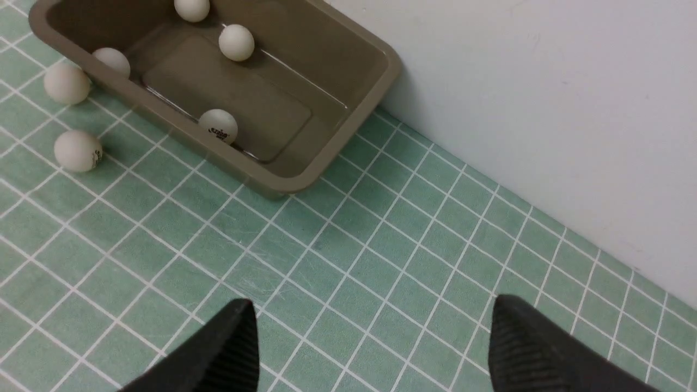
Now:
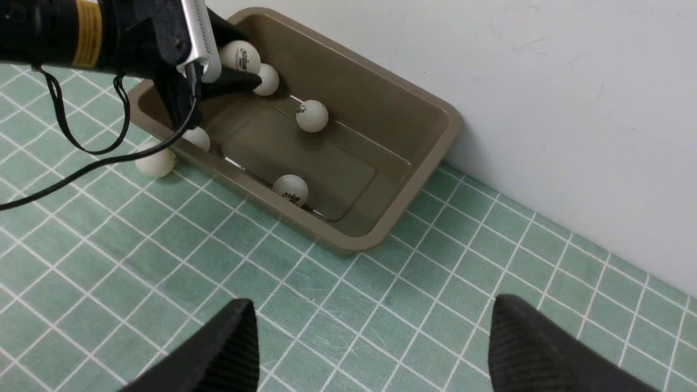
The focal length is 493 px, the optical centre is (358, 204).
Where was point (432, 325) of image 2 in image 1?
[360, 270]
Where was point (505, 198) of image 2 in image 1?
[438, 149]
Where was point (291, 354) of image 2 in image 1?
[214, 296]
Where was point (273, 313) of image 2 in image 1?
[197, 254]
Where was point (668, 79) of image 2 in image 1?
[602, 36]
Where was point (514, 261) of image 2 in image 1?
[443, 210]
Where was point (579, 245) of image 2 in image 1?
[504, 198]
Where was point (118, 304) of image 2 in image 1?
[24, 240]
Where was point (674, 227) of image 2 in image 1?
[593, 183]
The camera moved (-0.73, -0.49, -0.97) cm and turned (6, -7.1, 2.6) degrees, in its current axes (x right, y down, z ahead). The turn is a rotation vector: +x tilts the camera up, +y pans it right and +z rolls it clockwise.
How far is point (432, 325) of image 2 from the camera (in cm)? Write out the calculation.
In image 1: (360, 270)
Lens distortion: small
Corrected for the turn = (360, 270) rotated by (-6, 7.1, -2.6) degrees = (426, 323)
Shift in x = 426 - 432 = -6 px, too small to triangulate
Depth ≈ 51.1 cm
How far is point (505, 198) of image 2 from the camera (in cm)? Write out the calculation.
In image 1: (438, 149)
Lens distortion: small
Corrected for the turn = (438, 149) rotated by (-6, 7.1, -2.6) degrees = (500, 195)
Shift in x = 500 - 505 = -5 px, too small to triangulate
Depth ≈ 61.5 cm
